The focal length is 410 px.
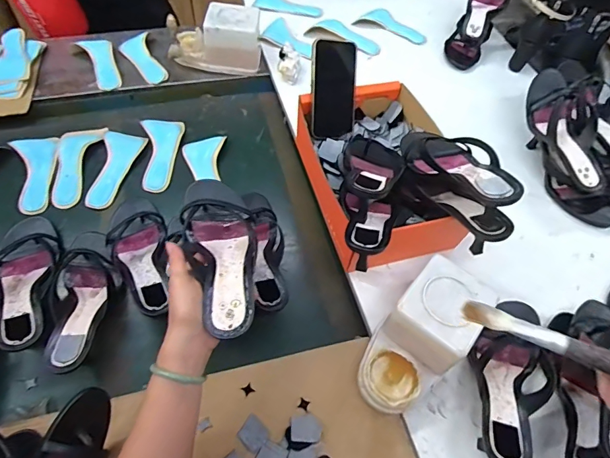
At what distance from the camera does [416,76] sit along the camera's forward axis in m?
0.944

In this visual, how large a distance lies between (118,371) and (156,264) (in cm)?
15.9

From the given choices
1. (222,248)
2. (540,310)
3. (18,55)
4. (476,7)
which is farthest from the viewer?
(476,7)

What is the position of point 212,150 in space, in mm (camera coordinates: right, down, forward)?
(-178, -151, 776)

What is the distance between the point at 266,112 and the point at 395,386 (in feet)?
1.969

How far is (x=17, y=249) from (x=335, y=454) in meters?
0.547

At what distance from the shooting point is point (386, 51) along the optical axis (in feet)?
3.180

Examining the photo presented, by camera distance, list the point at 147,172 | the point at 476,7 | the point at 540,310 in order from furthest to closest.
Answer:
1. the point at 476,7
2. the point at 147,172
3. the point at 540,310

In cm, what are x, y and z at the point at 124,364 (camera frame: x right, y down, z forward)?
(-25.8, 19.3, 57.6)

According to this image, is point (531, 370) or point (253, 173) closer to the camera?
point (531, 370)

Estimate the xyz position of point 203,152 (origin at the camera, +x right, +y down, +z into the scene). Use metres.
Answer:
(-0.195, -0.146, 0.773)

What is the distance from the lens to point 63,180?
2.409 ft

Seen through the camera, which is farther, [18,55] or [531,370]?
[18,55]

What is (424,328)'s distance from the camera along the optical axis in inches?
19.31

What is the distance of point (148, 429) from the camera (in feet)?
1.359

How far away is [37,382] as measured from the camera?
0.552m

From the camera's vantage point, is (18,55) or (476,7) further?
(476,7)

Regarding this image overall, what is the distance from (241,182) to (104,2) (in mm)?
713

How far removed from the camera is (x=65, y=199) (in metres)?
0.710

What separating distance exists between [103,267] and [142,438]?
0.973ft

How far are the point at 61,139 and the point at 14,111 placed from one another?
0.119m

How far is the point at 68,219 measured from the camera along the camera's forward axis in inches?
27.03

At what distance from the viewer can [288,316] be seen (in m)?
0.617
